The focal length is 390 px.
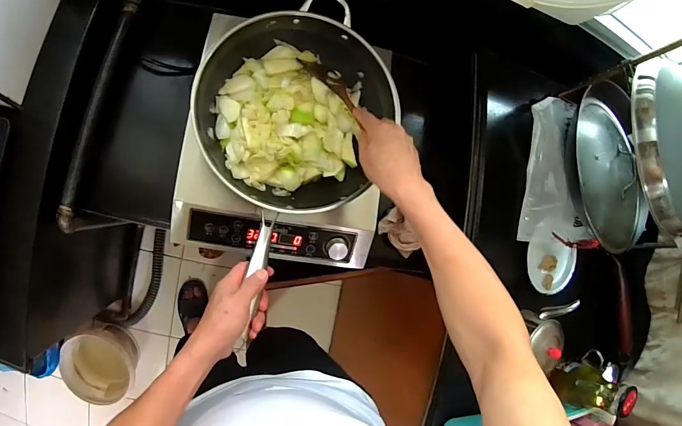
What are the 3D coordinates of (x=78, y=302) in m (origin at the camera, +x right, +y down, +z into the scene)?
(-0.813, 0.311, 1.016)

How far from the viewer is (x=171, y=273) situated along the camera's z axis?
1313 mm

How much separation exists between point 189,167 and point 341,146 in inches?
10.05

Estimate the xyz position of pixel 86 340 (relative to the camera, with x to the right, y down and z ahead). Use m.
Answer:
(-0.834, 0.459, 1.072)

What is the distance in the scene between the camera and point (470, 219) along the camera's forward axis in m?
0.738

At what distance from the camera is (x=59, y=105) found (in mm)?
508

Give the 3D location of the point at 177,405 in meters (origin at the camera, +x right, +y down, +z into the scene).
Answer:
(-0.182, 0.232, 0.391)

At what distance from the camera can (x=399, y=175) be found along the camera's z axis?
0.477m

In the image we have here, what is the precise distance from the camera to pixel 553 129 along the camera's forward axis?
2.315 ft

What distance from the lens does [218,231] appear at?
0.638m

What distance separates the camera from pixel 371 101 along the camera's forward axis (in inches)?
26.21

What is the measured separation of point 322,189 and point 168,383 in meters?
0.394

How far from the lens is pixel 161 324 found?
4.172 feet

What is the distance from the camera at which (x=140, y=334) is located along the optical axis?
4.128 feet

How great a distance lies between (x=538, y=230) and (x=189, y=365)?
68.6 centimetres
